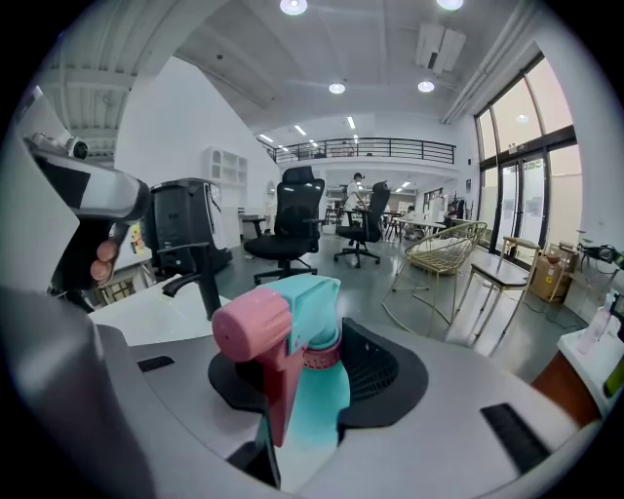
The spot at pixel column 395, row 254 further away than the spot at pixel column 229, row 266? Return JSON.
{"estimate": true}
how far between the spot at pixel column 208, row 304 and the spot at pixel column 424, row 326
I need it in m. Return JSON.
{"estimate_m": 1.17}
Are the camera and the spot at pixel column 208, row 304 separated by more than 0.2 meters? Return JSON.
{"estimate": true}
Is the spot at pixel column 432, row 160 farther from the camera than the spot at pixel column 327, row 272? Return JSON.
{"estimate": true}
Depth to the spot at pixel column 424, row 326, please. I need it in m. Return JSON.
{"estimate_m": 0.79}
What's the depth to the spot at pixel column 242, row 210 (m)? Return JSON.
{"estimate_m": 2.36}
Distance between the spot at pixel column 395, row 254 and the spot at pixel column 432, row 160 please
I need it in m. Return JSON.
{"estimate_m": 4.18}
